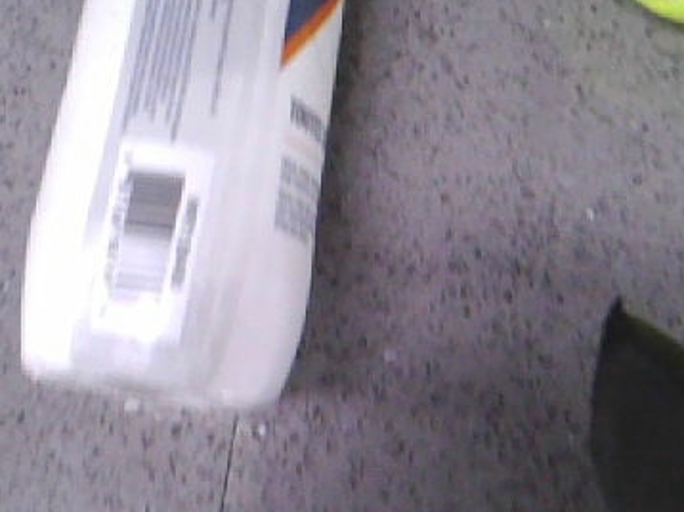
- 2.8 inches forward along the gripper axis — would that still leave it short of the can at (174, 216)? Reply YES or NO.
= YES
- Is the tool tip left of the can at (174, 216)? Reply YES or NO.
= NO
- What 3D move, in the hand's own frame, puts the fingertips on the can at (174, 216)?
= left 1.0 inches, down 0.9 inches and forward 3.9 inches
